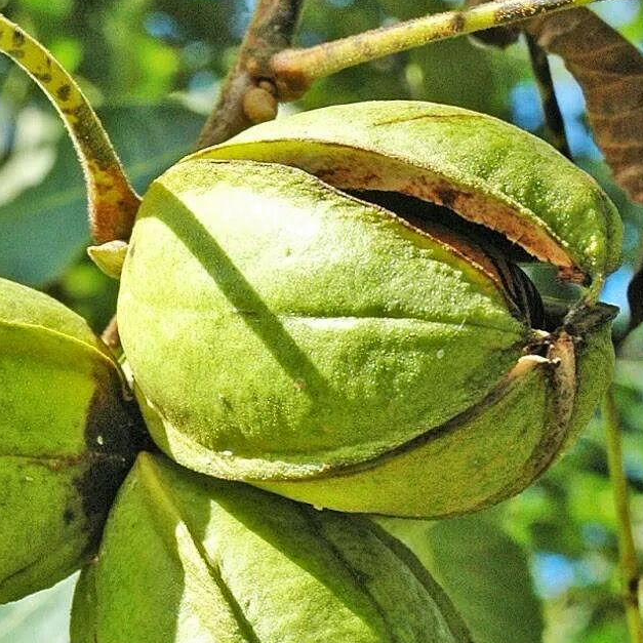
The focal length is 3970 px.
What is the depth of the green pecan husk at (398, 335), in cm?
33.3
